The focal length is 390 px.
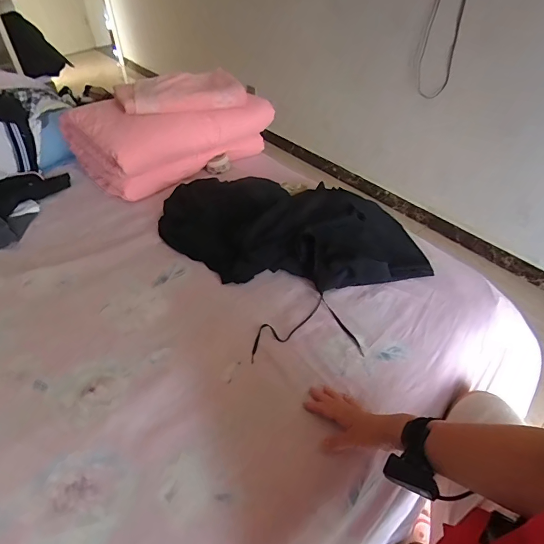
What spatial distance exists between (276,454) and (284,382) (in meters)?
0.13

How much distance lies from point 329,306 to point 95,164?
2.869ft

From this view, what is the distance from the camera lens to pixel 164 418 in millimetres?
658

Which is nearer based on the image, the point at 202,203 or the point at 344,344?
the point at 344,344

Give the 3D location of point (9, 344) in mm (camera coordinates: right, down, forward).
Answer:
(-525, 146, 773)

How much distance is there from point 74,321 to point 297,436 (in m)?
0.51

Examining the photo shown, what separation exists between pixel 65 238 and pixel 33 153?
44.0 cm

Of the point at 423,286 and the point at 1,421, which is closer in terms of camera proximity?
the point at 1,421

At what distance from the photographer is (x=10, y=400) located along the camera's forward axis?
0.69 m

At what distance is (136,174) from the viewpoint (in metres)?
1.19

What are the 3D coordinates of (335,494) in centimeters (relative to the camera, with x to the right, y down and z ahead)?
(10.3, 36.3, 63.0)

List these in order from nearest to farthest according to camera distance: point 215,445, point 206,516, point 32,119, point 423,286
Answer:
point 206,516, point 215,445, point 423,286, point 32,119

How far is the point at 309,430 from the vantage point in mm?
667

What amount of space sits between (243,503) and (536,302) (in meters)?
1.59

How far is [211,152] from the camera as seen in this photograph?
4.048 ft

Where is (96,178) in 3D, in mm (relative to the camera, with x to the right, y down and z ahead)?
(-560, -297, 1233)

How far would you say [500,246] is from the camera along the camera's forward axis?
171.1cm

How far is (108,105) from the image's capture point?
46.00 inches

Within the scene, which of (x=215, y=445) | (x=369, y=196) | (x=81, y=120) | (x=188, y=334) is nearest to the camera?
(x=215, y=445)

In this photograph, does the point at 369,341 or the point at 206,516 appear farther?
the point at 369,341

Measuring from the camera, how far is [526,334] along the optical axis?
956mm

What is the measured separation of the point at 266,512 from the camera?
59.2 cm

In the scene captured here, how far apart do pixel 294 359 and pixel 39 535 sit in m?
0.47
